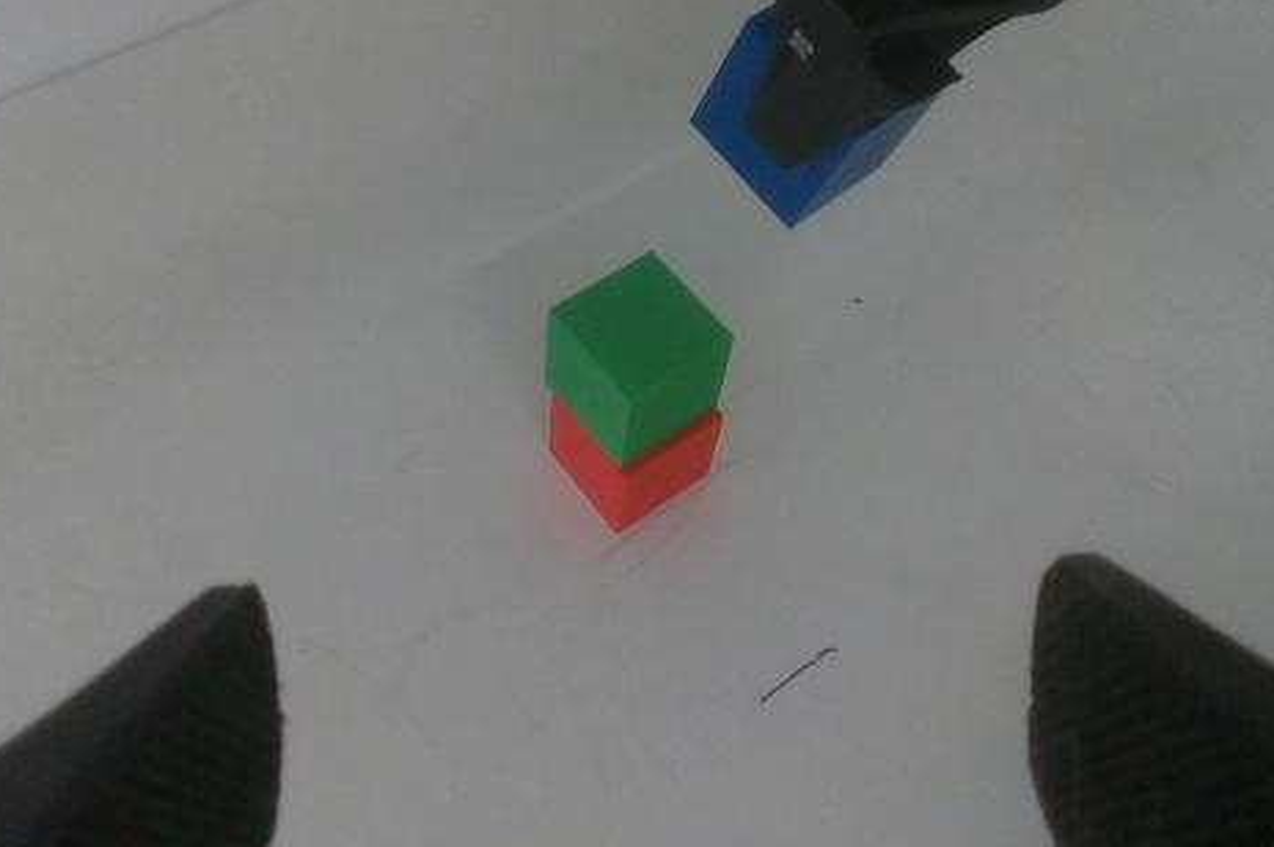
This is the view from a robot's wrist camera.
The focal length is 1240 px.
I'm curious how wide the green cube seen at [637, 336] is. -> Roughly 6.5 centimetres.
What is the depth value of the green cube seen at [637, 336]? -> Roughly 45.2 centimetres.
